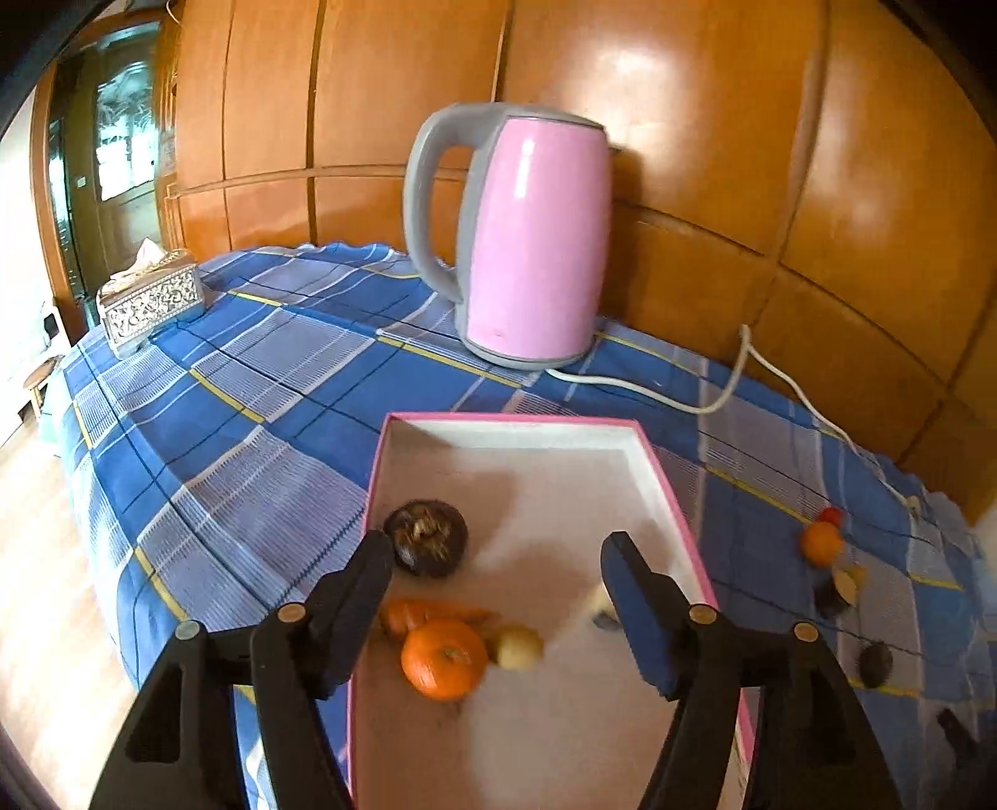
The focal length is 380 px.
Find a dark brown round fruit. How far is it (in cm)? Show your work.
Position in the image: (427, 533)
Opposite edges: (425, 500), (425, 576)
Size in pixels = 576 - 500 = 76 px
True size ≈ 4.1 cm
Distance = focal length * true size / size in pixels = 380 * 4.1 / 76 = 20.5 cm
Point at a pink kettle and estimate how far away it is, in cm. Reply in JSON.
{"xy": [524, 288], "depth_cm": 30.7}
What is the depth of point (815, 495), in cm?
28.7
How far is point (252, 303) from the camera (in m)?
0.438
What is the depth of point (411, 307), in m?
0.435
